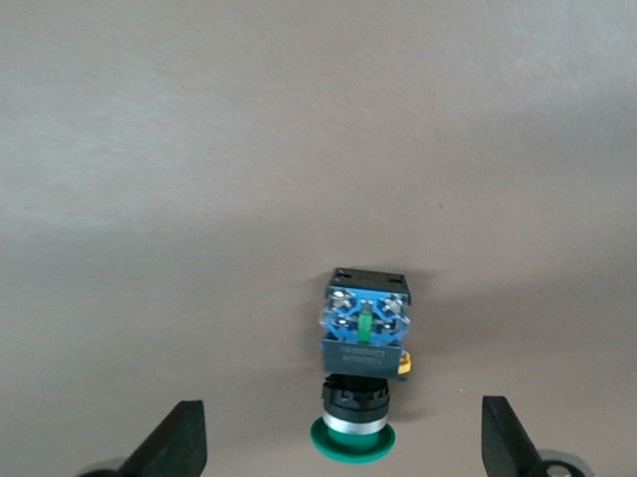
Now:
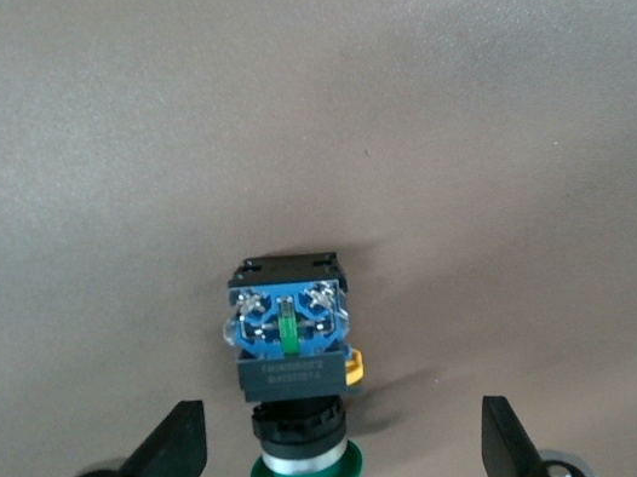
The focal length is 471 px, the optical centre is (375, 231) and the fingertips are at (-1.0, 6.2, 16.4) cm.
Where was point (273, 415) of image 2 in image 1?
[339, 385]
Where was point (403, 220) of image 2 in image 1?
[459, 260]
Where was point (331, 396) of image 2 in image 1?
[384, 380]
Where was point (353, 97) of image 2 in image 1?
[438, 165]
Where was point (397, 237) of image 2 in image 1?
[452, 272]
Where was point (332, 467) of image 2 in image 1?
[373, 435]
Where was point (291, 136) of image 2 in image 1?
[388, 185]
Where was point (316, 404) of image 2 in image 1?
[372, 384]
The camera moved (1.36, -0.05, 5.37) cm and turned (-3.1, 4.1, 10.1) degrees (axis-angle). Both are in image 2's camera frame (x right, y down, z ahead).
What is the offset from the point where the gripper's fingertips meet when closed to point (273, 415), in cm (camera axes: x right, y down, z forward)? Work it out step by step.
Match in image 1: (339, 385)
Lens distortion: small
With the camera's turn undone = (339, 385) rotated by (3.1, -4.1, -10.1) degrees = (331, 365)
Shift in x = 331 - 273 = 58 px
Pixels from centre = 331 - 375 = -44 px
Depth = (focal length * move right - pixels from centre * move ahead) / shift = (471 * 1.36 - (-44) * 5.37) / 58 = (640.56 - (-236.28)) / 58 = 876.84 / 58 = 15.1 cm
Right of the camera = (x - centre x) * depth / focal length = (273 - 375) * 15.1 / 471 = -3.3 cm
Down from the camera = (y - centre y) * depth / focal length = (415 - 231) * 15.1 / 471 = 5.9 cm
Offset = (right, down, depth) - fingertips = (-3.3, 5.9, 15.1) - (-1.0, 6.2, 16.4) = (-2.3, -0.3, -1.3) cm
Between the fingers? maybe
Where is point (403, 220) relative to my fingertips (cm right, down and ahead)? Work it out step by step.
Match in image 1: (459, 260)
Lens distortion: small
With the camera's turn undone = (459, 260) rotated by (3.1, -4.1, -10.1) degrees = (426, 222)
Shift in x = 426 - 403 = 23 px
Pixels from centre = 426 - 375 = 51 px
Depth = (focal length * move right - pixels from centre * move ahead) / shift = (471 * 1.36 - 51 * 5.37) / 23 = (640.56 - 273.87) / 23 = 366.69 / 23 = 15.9 cm
Right of the camera = (x - centre x) * depth / focal length = (403 - 375) * 15.9 / 471 = 0.9 cm
Down from the camera = (y - centre y) * depth / focal length = (220 - 231) * 15.9 / 471 = -0.4 cm
Offset = (right, down, depth) - fingertips = (0.9, -0.4, 15.9) - (-1.0, 6.2, 16.4) = (1.9, -6.6, -0.5) cm
Between the fingers? no
